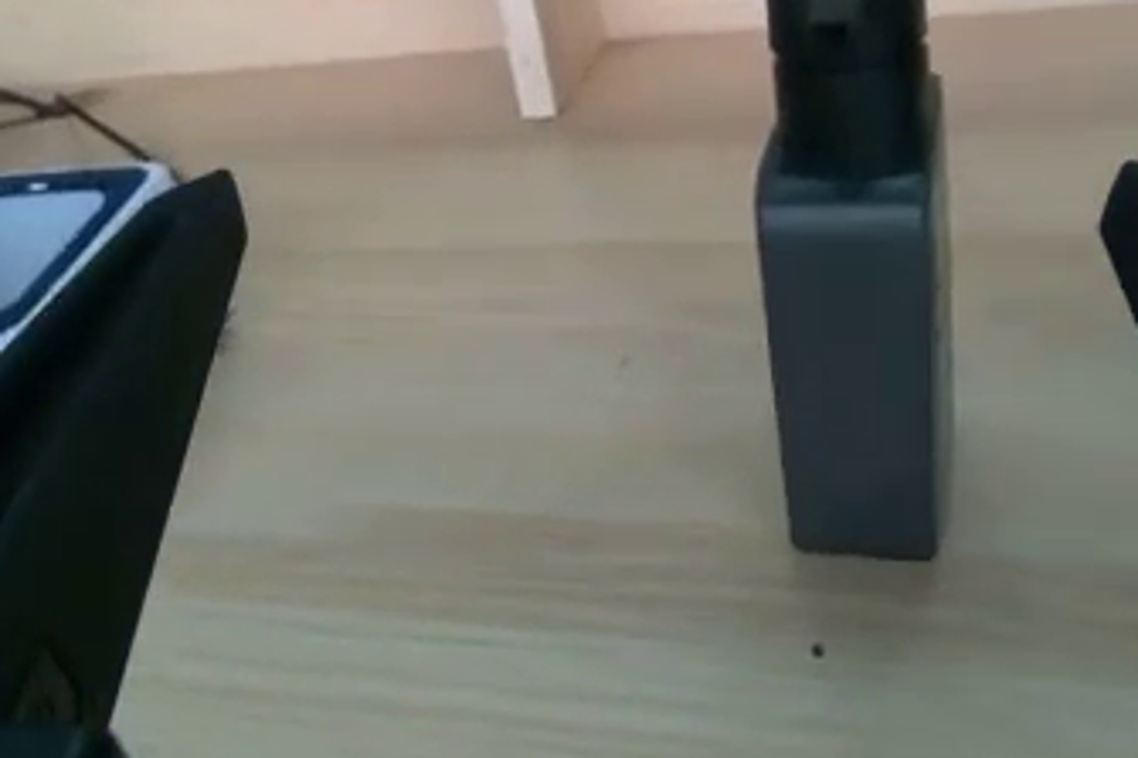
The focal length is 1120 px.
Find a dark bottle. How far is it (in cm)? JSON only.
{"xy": [850, 181], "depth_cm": 21.6}
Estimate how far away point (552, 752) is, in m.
0.242
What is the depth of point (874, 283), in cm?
22.1
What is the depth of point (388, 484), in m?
0.327
